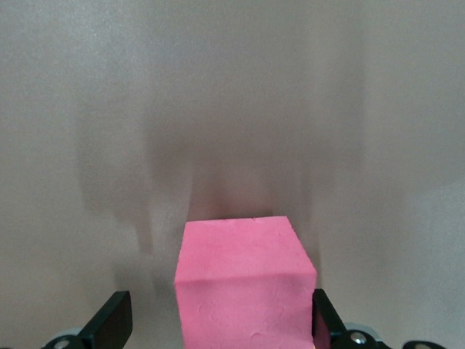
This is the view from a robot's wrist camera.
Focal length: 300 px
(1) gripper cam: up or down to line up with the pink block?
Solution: I'd say up.
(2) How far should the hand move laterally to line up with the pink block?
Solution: I'd say 0.013 m to the right.
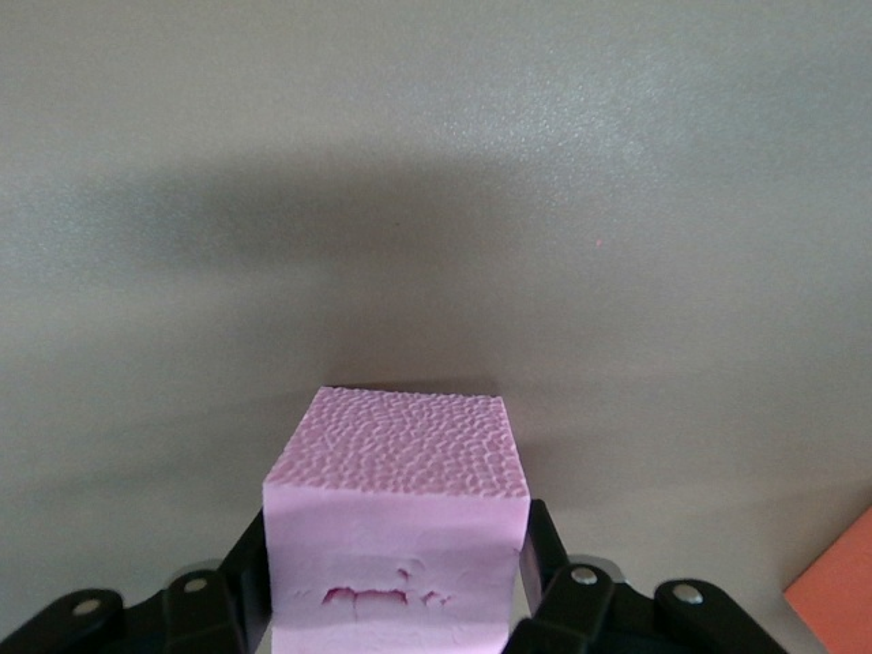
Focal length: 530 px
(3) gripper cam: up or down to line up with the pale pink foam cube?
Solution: I'd say up.
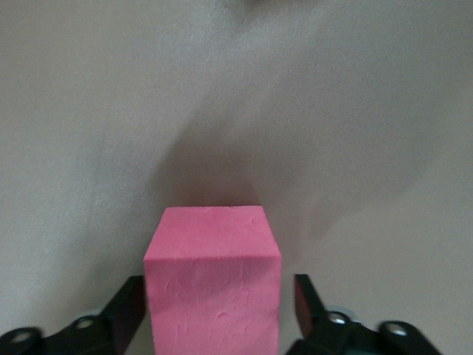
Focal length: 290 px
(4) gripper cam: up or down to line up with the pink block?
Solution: I'd say up.
